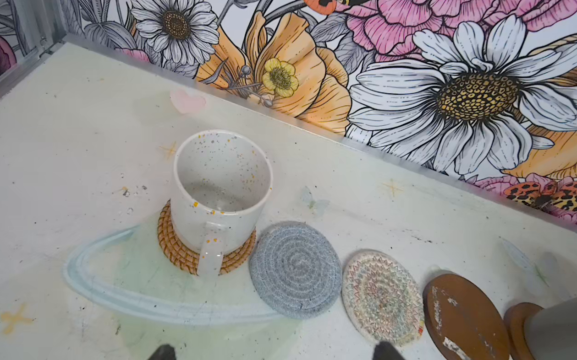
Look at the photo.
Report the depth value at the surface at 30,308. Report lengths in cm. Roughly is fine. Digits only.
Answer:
25
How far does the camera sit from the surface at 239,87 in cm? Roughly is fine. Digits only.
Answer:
51
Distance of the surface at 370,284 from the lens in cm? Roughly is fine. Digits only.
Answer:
37
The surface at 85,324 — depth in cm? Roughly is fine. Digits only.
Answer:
26
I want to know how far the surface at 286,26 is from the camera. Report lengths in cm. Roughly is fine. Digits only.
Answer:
43
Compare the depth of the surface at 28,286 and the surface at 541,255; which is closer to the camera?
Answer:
surface at 28,286
